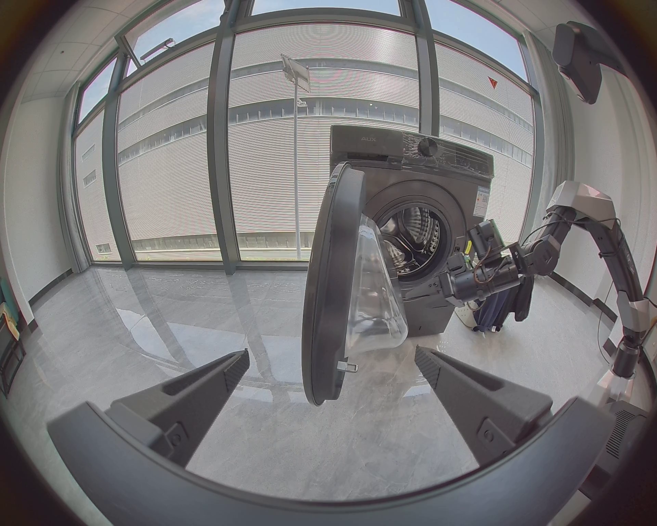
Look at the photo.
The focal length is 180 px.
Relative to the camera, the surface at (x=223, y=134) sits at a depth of 38.5 in.
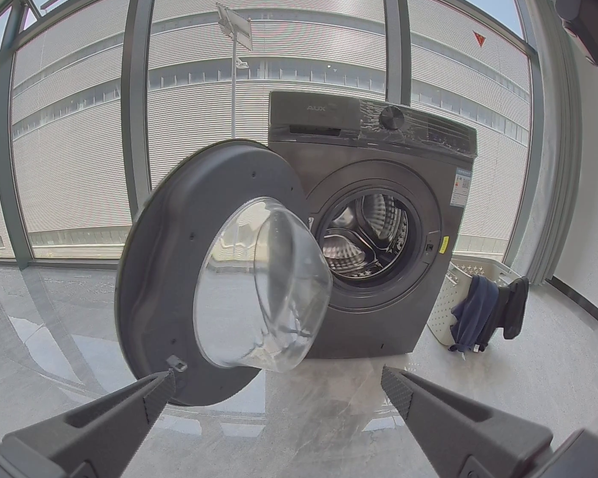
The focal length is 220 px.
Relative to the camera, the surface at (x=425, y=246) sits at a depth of 24.6 in.
